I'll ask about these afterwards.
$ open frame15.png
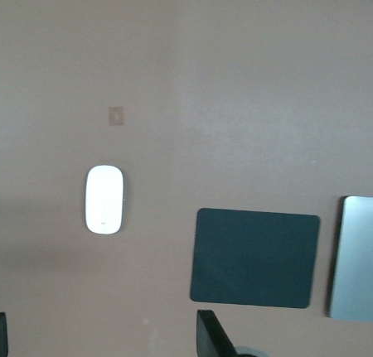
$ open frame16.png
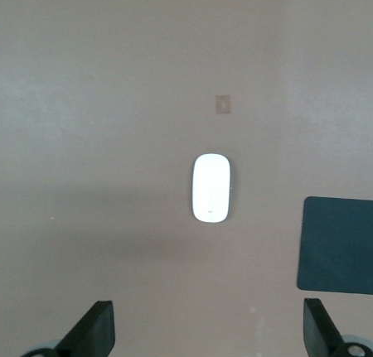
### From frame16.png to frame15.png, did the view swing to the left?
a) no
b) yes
a

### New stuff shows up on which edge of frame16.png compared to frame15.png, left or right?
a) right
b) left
b

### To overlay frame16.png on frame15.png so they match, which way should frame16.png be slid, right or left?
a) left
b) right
a

